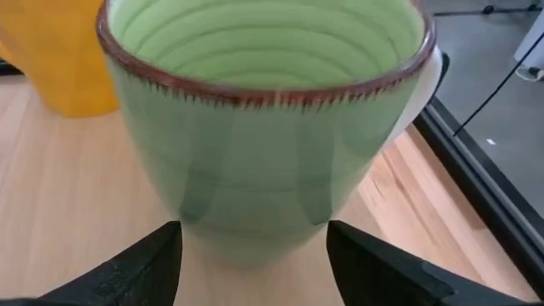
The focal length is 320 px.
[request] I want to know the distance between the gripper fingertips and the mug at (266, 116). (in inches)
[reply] Close to 2.2 in.
